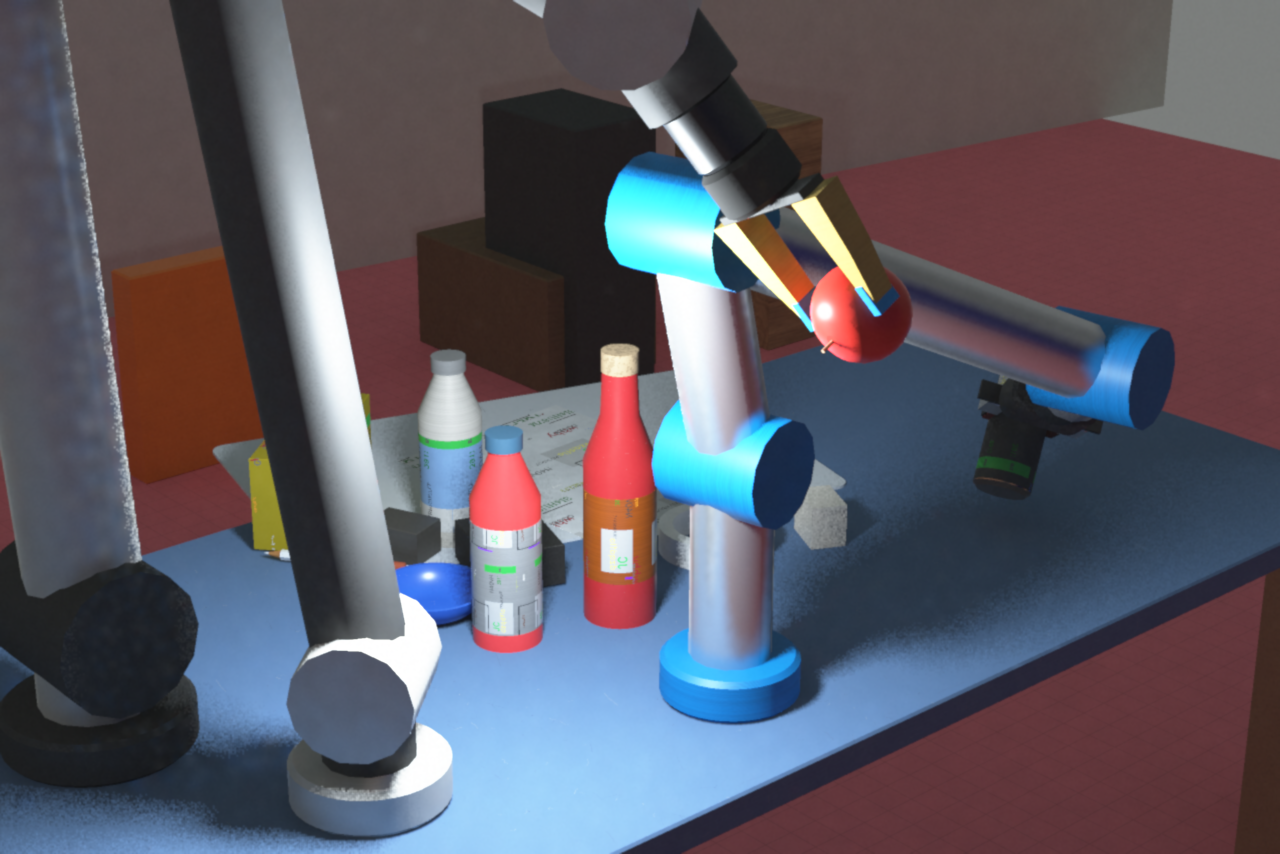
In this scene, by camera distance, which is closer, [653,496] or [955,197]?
[653,496]

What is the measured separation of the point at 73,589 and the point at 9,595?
2.65 inches

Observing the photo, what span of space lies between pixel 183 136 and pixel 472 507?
3712mm

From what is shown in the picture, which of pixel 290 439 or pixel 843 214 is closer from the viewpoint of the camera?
pixel 843 214

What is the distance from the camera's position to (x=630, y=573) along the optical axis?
1.86 metres

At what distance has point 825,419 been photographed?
2.32 meters

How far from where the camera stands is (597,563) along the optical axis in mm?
1864

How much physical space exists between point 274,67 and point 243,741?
539 mm

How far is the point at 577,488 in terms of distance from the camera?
2.14 metres

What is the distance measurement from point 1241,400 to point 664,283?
350.3 cm

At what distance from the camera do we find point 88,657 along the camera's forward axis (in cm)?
160.6

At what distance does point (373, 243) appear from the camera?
5.72 m

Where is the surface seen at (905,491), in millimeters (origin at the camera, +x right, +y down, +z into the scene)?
(247, 60, 2147)

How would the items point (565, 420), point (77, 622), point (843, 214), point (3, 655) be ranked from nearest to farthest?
point (843, 214), point (77, 622), point (3, 655), point (565, 420)

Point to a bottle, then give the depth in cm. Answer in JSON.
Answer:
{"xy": [448, 443], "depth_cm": 198.3}

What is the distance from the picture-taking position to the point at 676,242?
5.110ft

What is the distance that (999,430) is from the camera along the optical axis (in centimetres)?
206.1

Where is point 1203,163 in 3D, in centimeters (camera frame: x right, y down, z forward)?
(163.0, -76.2, 666.3)
